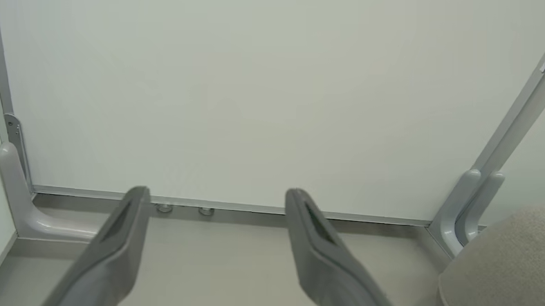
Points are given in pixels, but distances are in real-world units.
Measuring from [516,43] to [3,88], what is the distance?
913mm

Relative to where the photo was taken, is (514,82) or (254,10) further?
(514,82)

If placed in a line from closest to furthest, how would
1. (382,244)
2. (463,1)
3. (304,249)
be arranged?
(304,249) < (463,1) < (382,244)

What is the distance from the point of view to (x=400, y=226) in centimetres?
98.5

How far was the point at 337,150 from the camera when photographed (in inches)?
28.84

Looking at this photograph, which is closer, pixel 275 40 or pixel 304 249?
pixel 304 249

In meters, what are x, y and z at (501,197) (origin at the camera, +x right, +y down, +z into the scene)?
(0.550, 0.112, 0.908)

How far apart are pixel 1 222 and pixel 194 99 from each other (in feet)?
1.26

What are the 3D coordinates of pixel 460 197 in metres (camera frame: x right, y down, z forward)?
(0.428, 0.105, 0.854)

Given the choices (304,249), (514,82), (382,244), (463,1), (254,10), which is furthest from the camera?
(382,244)

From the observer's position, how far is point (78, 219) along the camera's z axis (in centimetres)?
68.0

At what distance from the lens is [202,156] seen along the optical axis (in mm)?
671

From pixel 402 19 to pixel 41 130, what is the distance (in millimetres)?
665

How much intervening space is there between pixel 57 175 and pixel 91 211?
12.6 centimetres

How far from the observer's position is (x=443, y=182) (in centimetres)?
84.0

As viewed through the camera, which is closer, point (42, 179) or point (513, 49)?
point (42, 179)

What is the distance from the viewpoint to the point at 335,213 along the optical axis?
32.28 inches

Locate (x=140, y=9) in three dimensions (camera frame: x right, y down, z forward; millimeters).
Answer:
(-203, -226, 511)

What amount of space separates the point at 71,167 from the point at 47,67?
20.4 centimetres

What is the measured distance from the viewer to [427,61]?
2.209 feet

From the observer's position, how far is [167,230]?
2.409 ft

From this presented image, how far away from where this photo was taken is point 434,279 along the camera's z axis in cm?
82.8

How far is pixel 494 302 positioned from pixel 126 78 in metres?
0.68
